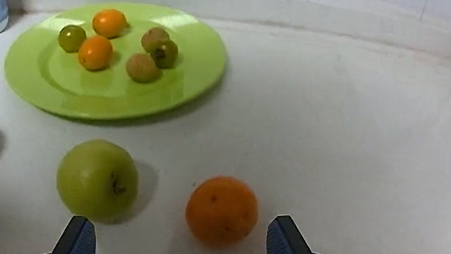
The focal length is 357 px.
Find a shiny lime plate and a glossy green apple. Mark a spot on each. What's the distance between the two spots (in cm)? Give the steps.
Shiny lime plate: pixel (55, 81), depth ~ 31.4 cm
Glossy green apple: pixel (97, 179), depth ~ 18.9 cm
Offset across the image ~ 10.0 cm
Depth offset = 31.4 - 18.9 = 12.5 cm
Total distance = sqrt(offset across the image**2 + depth offset**2) = sqrt(10.0**2 + 12.5**2) = 16.0 cm
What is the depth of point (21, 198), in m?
0.22
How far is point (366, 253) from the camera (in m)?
0.20
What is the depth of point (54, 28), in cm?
37.7
